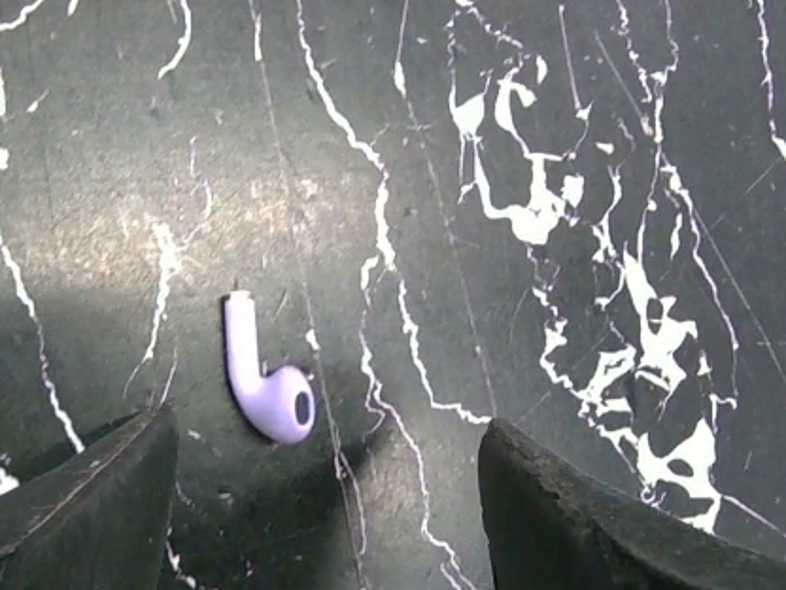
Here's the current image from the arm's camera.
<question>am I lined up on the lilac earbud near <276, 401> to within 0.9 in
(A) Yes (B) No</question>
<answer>(A) Yes</answer>
